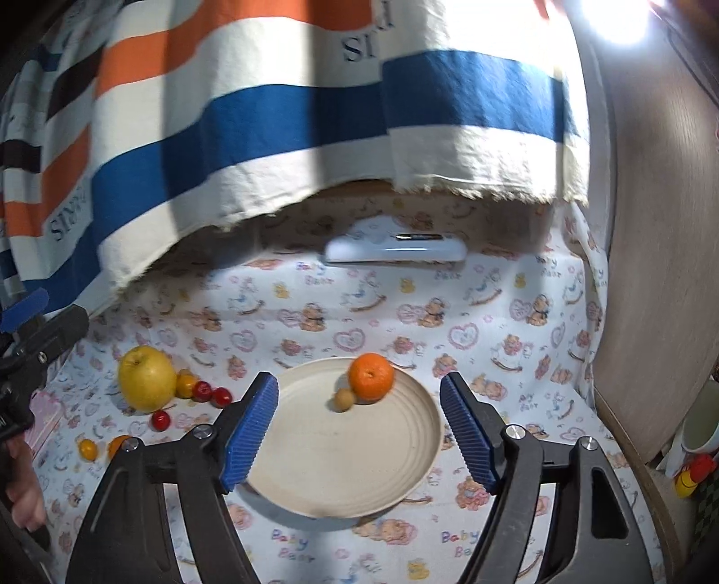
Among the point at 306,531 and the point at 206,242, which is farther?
the point at 206,242

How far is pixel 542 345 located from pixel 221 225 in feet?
1.18

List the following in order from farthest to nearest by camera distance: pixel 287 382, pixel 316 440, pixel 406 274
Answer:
pixel 287 382, pixel 406 274, pixel 316 440

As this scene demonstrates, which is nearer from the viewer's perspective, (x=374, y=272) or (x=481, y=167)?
(x=481, y=167)

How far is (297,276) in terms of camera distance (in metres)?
0.28

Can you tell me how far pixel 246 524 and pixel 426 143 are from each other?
0.34 m

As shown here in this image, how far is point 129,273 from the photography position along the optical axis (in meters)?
0.18

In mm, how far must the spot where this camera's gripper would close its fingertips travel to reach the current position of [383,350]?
189

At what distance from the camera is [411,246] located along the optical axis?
0.25 metres

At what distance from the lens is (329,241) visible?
0.34 m

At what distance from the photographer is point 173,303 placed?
29.6 centimetres

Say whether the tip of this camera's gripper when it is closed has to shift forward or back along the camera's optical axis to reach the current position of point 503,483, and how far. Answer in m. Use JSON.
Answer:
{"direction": "back", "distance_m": 0.076}

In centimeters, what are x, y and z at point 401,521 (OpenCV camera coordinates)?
(3.3, 17.1, 16.5)

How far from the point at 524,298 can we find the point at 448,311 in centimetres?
9.3

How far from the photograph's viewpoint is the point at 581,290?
0.870ft

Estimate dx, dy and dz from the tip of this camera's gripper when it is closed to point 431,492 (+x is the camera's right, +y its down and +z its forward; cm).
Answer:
(5.9, 12.2, 5.7)

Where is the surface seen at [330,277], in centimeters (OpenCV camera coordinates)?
(-2.9, -2.6, 27.8)

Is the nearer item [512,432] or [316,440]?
[512,432]

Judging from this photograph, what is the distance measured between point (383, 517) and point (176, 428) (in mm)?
248

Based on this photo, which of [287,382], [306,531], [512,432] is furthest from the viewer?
[287,382]

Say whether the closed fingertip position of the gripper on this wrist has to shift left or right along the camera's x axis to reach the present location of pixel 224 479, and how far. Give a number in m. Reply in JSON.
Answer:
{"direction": "left", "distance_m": 0.037}

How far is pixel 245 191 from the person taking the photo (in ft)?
0.63

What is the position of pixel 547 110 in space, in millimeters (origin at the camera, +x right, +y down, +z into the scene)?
(149, -154, 140)

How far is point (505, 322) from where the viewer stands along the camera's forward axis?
0.931ft

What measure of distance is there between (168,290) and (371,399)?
280mm

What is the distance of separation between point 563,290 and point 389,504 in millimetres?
291

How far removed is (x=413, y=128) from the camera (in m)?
0.18
